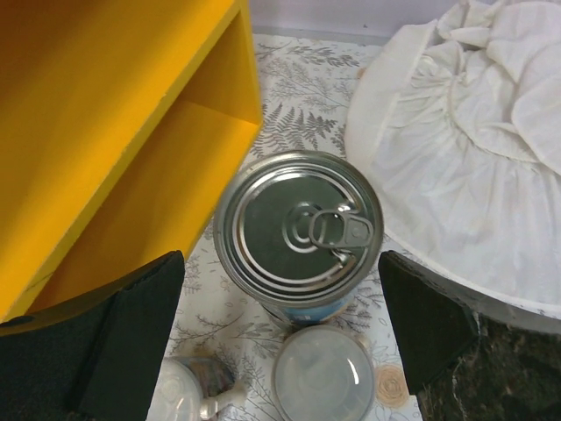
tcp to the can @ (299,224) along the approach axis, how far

2.7cm

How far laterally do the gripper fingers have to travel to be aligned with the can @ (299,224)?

right by 0.9cm

